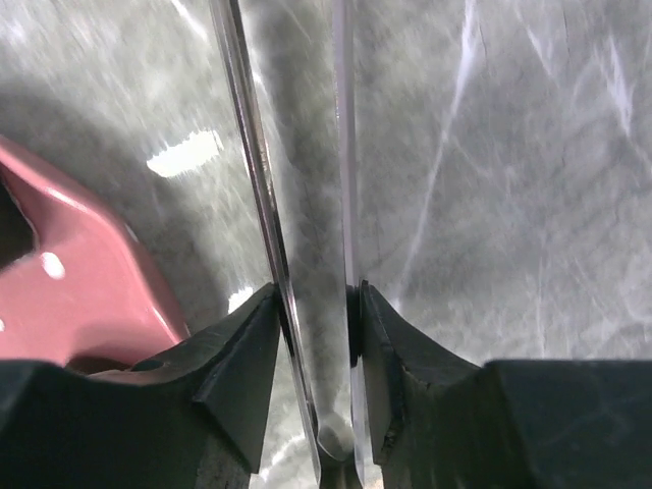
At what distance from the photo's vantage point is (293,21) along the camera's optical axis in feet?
0.396

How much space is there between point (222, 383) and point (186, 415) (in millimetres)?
16

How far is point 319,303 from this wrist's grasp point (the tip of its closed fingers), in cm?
0.7

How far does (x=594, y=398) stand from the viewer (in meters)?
0.032

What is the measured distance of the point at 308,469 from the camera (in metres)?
0.185

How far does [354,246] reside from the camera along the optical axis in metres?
0.146

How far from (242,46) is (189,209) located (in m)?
0.057

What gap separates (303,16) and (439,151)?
0.197 feet

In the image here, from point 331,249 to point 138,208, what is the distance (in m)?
0.070

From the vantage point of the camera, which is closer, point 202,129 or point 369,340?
point 369,340

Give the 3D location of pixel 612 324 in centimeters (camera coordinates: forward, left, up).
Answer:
(15.9, -11.2, -3.3)

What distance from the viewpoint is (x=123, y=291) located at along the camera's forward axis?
140mm

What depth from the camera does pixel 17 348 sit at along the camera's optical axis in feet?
0.489

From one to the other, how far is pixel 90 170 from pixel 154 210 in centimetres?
2.4

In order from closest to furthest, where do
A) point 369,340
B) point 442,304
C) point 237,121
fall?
1. point 369,340
2. point 237,121
3. point 442,304

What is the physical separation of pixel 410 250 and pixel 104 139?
0.366ft

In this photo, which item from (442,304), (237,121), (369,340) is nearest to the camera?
(369,340)

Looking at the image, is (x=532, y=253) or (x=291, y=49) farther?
(x=532, y=253)

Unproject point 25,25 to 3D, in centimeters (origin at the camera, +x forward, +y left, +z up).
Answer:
(12.0, 9.3, 6.6)

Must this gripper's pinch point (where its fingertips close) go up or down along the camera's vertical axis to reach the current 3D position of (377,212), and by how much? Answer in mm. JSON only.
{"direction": "up", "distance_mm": 29}

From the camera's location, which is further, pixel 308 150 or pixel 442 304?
pixel 442 304

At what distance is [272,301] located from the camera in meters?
0.128

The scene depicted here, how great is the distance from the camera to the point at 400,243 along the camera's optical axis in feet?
0.479

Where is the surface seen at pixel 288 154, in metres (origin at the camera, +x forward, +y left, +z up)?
(0.134, 0.015, 0.030)

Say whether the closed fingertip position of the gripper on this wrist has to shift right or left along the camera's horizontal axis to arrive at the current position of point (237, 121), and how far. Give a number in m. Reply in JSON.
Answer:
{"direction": "left", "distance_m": 0.026}

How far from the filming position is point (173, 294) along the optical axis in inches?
5.98

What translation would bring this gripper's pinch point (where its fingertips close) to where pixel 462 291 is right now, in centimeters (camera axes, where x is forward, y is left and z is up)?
(0.4, -5.4, 0.0)
